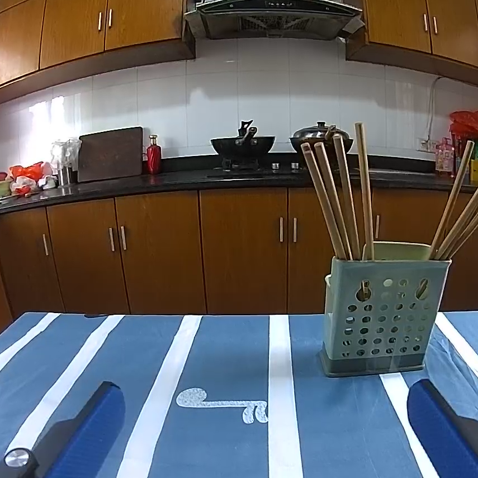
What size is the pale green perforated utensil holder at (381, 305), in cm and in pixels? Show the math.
Actual span ~ 15.5 cm
Edges: (379, 373), (390, 242)
Span in pixels = sqrt((390 - 379)**2 + (373 - 242)**2) = 131 px
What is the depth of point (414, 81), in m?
1.723
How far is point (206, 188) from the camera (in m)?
1.381
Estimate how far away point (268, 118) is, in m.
1.790
